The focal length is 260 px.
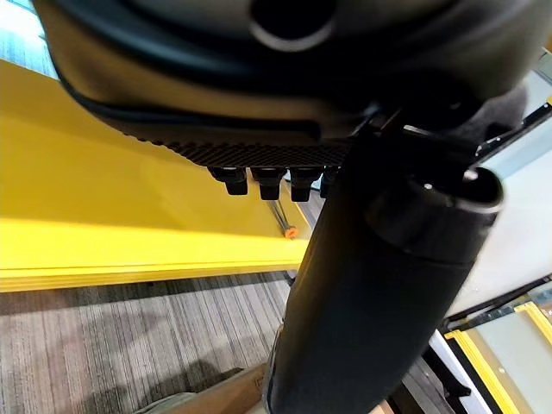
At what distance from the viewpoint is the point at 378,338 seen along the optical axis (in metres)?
0.08

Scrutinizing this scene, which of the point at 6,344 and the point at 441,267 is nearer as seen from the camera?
the point at 441,267

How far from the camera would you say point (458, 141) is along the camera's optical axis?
0.205ft

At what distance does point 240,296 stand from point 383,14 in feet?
2.60

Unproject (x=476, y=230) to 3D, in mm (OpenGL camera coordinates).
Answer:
(45, -3, -63)

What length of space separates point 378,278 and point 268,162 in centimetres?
4.8

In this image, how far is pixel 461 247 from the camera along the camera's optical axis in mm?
65

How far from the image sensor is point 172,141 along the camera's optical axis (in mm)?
68

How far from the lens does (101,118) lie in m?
0.06

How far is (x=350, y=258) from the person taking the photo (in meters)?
0.07

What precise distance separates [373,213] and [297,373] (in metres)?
0.07

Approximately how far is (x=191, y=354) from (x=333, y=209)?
67.6 cm

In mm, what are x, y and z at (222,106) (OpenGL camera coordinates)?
(-15, 26, -61)

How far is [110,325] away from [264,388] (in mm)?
580

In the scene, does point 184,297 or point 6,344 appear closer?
point 6,344

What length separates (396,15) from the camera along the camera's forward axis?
4.6 centimetres

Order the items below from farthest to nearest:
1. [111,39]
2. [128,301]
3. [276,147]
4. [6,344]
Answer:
1. [128,301]
2. [6,344]
3. [276,147]
4. [111,39]

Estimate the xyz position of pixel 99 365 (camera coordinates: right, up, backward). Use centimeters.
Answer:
(-36.1, -28.1, -50.1)

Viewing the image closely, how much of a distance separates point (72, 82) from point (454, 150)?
0.289ft

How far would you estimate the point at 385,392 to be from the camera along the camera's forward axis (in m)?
0.09

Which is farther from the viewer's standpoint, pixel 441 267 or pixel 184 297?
pixel 184 297

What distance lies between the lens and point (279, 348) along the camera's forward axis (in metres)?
0.10

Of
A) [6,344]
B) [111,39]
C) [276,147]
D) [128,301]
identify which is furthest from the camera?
[128,301]
